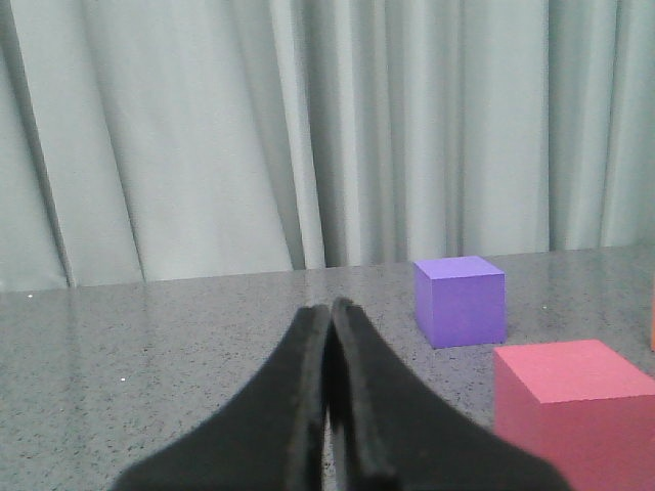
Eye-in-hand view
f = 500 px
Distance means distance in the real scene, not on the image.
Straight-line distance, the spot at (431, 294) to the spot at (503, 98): 35.5cm.
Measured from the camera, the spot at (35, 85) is 60.3cm away.
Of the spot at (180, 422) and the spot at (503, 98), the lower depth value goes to the spot at (180, 422).
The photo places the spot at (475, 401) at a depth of 33.4cm.
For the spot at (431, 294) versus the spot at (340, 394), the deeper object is the spot at (431, 294).
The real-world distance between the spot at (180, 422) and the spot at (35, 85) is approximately 47.3cm.
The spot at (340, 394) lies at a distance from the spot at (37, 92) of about 64.6cm.
